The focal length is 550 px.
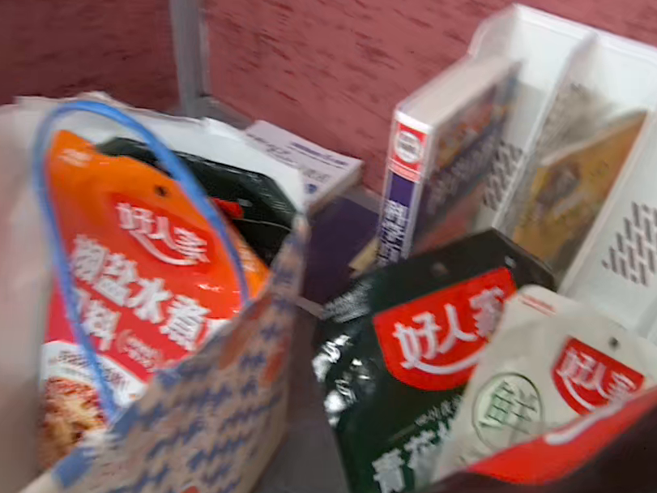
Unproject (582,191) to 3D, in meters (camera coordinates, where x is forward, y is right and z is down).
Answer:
(0.478, 0.221, -0.044)

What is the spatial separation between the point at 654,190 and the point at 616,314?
15.0 centimetres

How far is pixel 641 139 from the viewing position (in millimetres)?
482

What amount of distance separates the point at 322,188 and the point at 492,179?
0.762 feet

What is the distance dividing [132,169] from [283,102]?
542mm

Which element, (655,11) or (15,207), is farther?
(655,11)

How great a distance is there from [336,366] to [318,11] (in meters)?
0.540

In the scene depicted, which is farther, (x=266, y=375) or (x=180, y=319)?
(x=180, y=319)

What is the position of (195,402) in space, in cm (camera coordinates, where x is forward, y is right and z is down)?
(24.3, -6.0, 6.5)

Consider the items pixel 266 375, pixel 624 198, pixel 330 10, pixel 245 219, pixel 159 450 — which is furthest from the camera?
pixel 330 10

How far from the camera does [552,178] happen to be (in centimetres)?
43.2

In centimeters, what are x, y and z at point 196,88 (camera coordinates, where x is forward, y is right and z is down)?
(95.8, -23.1, -25.6)

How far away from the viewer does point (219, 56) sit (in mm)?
912

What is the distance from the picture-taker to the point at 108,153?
35.5 cm

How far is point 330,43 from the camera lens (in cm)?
74.4

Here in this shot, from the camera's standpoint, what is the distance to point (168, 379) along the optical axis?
212 mm

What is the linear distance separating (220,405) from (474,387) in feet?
0.552

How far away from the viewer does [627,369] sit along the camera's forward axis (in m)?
0.377

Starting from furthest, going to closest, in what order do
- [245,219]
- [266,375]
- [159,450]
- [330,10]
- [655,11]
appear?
[330,10], [655,11], [245,219], [266,375], [159,450]

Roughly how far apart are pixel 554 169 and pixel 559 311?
0.396ft

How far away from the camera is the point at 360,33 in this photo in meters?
0.705

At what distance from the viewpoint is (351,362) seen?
0.327m

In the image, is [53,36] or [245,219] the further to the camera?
[53,36]
